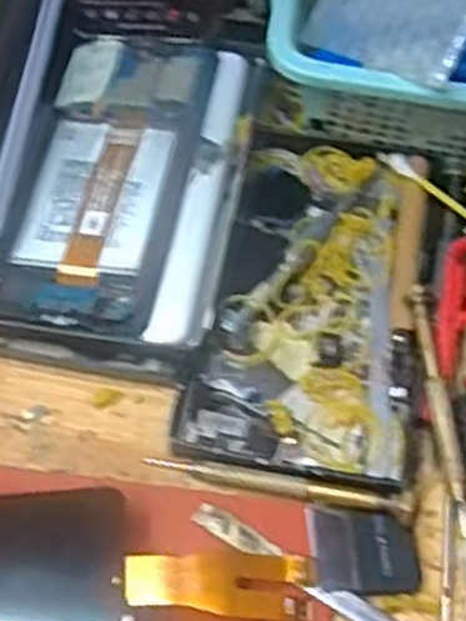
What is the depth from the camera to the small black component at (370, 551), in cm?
37.4
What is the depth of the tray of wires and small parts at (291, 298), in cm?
43.2
